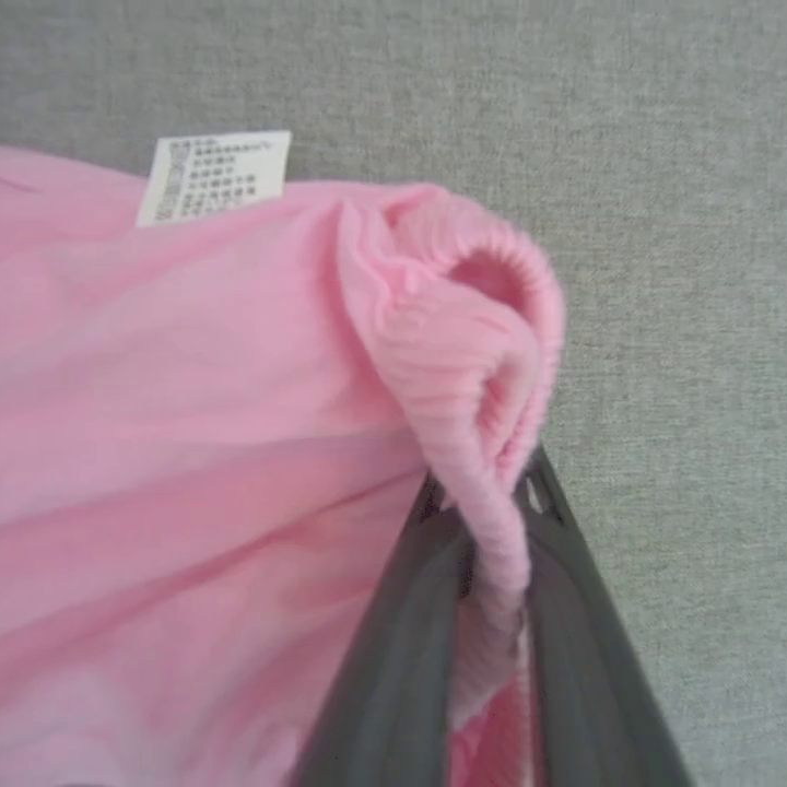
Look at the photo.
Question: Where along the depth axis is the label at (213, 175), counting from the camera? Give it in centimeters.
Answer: around 11 centimeters

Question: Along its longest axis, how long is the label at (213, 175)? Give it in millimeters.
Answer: around 28 millimeters

